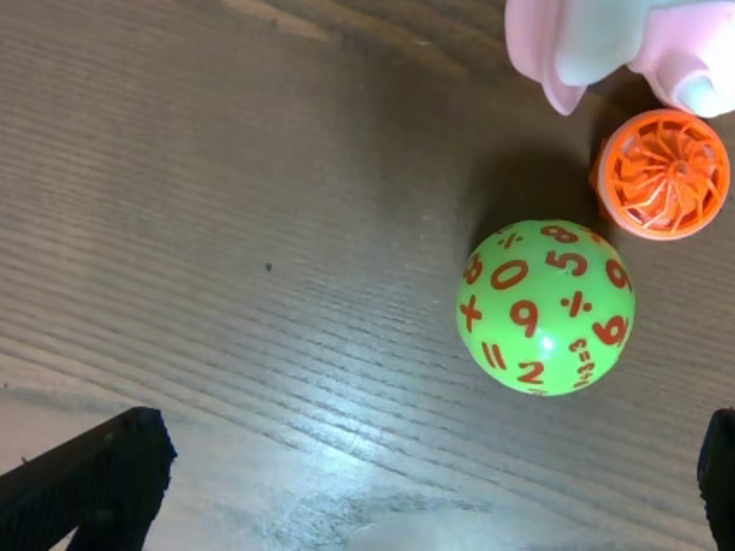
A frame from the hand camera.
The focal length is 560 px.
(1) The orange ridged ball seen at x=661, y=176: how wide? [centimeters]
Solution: I'd say 5.2 cm.
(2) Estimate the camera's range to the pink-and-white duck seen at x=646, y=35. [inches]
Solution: Estimated at 8.0 in.
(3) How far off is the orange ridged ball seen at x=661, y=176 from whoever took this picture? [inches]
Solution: Maybe 8.6 in.
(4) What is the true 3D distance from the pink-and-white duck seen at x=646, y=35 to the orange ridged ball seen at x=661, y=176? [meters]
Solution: Roughly 0.053 m.
